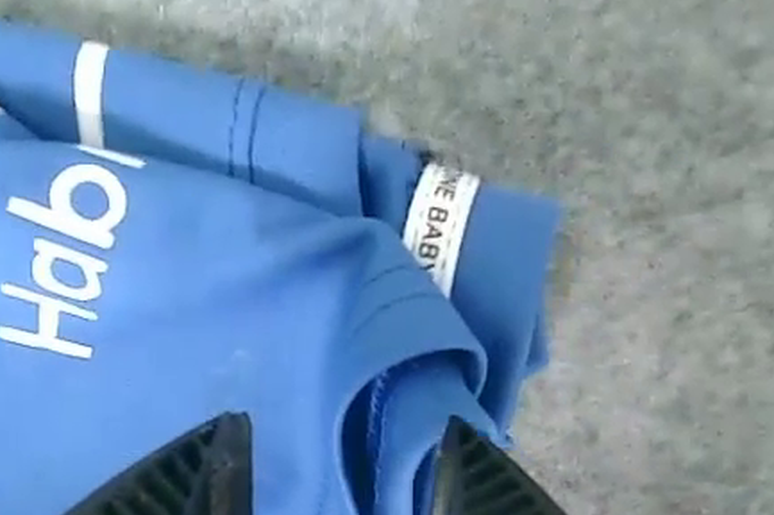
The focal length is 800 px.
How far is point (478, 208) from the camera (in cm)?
16.3
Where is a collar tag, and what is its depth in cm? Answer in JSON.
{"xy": [444, 220], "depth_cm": 16.3}
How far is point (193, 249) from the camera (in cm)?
14.9
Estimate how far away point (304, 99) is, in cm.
15.8
